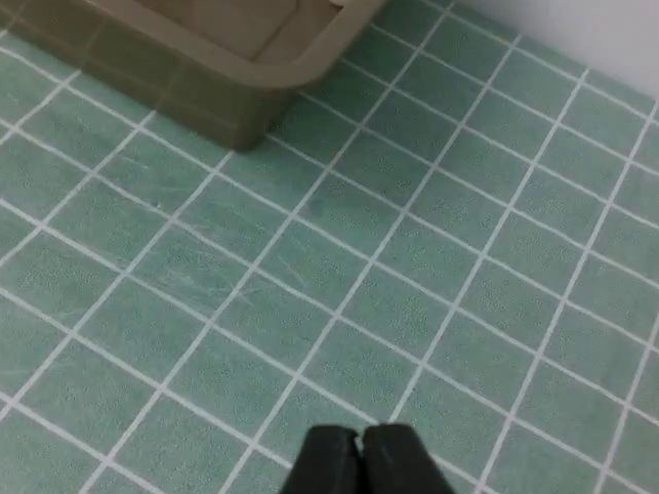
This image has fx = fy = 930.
[request] Point to the box. (Use skip if it's out of view.)
[reply] (232, 89)
[request] What's the depth to the spot at pixel (280, 428)?
[reply] 42.1 cm, roughly.
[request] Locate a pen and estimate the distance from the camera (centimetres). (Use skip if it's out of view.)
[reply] skip
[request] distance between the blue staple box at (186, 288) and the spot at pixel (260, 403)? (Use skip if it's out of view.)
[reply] skip
